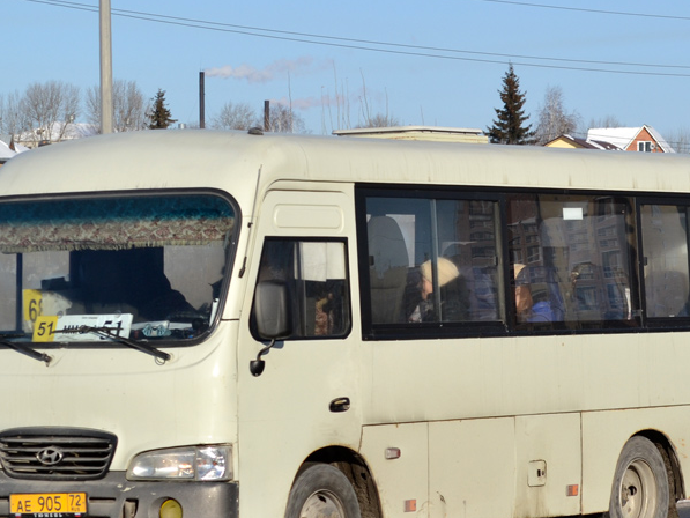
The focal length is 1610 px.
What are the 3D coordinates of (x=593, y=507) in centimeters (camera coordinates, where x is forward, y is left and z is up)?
(1134, -173, -173)

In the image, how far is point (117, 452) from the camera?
28.8ft

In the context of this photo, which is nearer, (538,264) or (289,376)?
(289,376)

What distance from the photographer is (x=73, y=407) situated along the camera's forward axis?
29.1 feet

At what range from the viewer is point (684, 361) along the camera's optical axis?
40.0 feet

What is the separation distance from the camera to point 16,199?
9606mm

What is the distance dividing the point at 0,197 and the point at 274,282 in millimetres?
1836

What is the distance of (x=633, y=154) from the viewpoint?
474 inches

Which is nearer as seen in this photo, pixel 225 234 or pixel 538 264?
pixel 225 234

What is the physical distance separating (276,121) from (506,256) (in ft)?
118

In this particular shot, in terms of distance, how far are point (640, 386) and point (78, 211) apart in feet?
15.0

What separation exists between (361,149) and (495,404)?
1920 millimetres

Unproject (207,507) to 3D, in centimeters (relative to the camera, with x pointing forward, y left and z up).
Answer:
(863, 73, -132)

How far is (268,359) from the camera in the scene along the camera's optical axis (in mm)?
9034

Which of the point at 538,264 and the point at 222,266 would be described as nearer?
the point at 222,266

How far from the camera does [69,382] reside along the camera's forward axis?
29.2 ft

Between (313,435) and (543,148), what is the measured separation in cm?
327

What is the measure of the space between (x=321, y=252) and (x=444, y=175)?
4.45 ft

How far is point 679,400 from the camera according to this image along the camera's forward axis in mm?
12114

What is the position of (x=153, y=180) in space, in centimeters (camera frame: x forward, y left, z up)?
(932, 111, 45)

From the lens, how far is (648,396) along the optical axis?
1184cm
